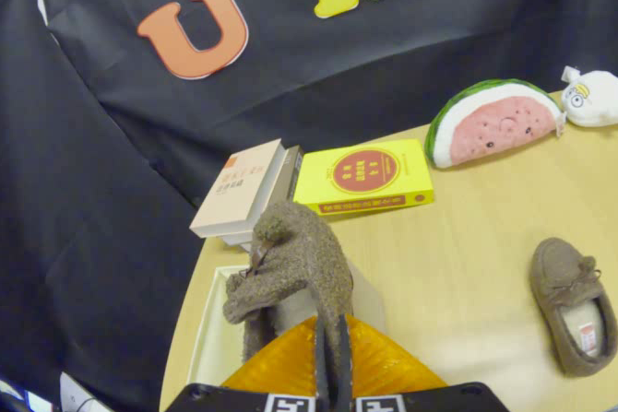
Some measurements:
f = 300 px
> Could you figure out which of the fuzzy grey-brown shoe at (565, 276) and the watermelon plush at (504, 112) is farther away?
watermelon plush
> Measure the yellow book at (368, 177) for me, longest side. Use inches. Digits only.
10.4
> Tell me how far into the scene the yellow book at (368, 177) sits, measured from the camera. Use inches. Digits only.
22.5
